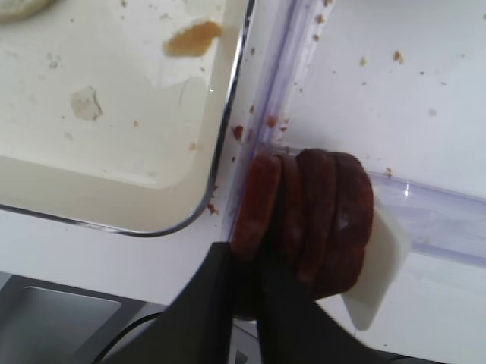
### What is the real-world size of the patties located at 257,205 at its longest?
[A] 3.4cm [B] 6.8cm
[A] 3.4cm

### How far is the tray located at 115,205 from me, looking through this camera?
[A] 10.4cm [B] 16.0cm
[B] 16.0cm

